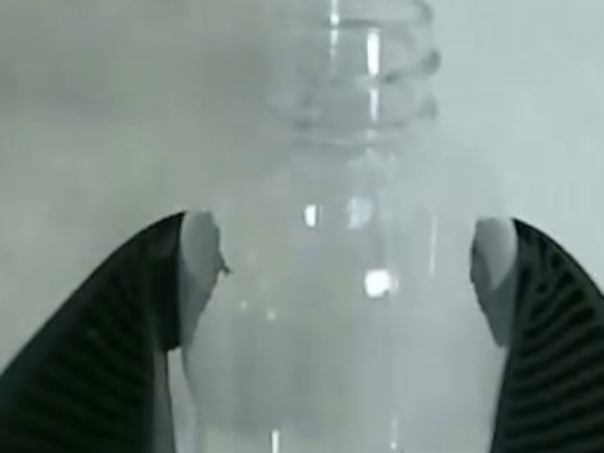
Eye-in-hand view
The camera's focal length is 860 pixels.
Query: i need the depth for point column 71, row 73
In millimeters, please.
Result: About 144 millimeters.
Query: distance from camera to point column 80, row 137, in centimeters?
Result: About 15 centimeters.
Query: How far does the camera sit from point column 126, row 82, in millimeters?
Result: About 144 millimeters.
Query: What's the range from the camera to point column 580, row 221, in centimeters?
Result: About 15 centimeters.
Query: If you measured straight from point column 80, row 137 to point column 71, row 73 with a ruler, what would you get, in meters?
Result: About 0.01 meters.
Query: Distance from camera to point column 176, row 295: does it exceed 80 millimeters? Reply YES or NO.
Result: YES.
